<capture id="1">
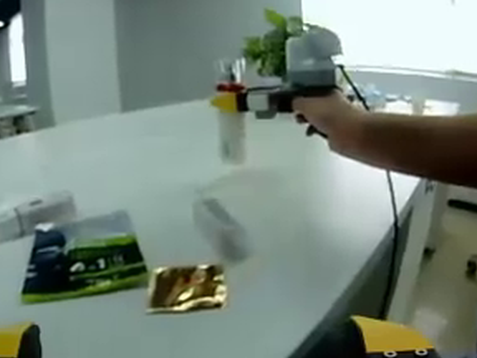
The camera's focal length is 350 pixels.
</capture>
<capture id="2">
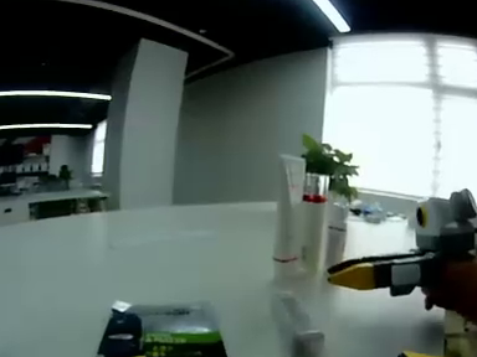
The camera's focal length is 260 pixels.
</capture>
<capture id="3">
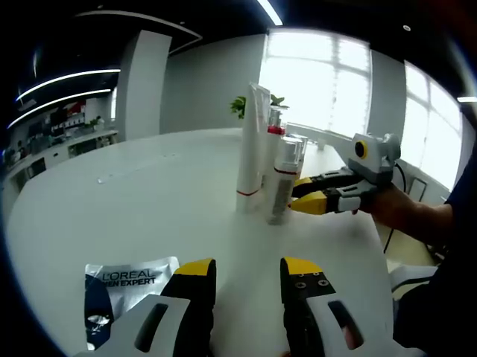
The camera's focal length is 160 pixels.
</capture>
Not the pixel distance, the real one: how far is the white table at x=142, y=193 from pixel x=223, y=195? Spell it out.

Sixteen centimetres

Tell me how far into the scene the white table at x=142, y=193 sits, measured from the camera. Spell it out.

Twenty-five centimetres

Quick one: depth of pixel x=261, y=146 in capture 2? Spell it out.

Two hundred ninety-five centimetres

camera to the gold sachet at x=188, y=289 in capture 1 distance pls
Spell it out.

Twenty-eight centimetres

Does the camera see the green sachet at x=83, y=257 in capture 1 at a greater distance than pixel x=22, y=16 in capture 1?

No

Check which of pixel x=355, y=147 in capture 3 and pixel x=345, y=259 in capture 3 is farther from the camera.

Pixel x=355, y=147 in capture 3

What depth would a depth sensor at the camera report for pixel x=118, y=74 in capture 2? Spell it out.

Two hundred eighty-seven centimetres

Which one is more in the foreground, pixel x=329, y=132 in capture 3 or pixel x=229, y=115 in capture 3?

Pixel x=329, y=132 in capture 3

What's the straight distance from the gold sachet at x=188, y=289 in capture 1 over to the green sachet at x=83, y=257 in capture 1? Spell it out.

Twelve centimetres

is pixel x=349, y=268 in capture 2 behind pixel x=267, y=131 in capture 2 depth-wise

No

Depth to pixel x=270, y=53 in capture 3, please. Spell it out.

One hundred eighty-one centimetres

